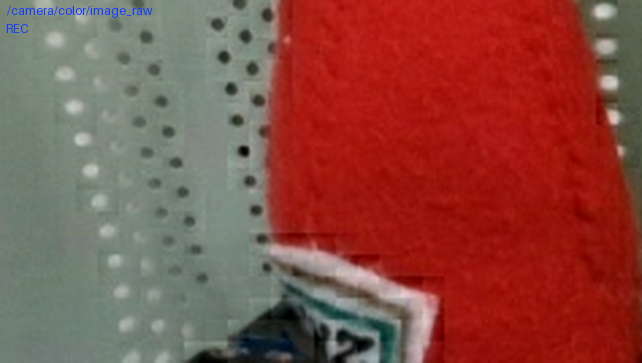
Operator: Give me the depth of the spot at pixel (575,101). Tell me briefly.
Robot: About 155 mm.
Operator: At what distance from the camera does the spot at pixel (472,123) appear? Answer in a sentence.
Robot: It's about 153 mm away.
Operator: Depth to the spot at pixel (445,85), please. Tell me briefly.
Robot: Somewhere near 153 mm.
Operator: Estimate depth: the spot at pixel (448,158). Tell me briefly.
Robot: 153 mm or so.
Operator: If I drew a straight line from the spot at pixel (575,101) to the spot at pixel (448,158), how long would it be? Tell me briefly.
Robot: Straight line: 26 mm.
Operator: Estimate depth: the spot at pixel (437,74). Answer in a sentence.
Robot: The camera is 153 mm from the spot at pixel (437,74).
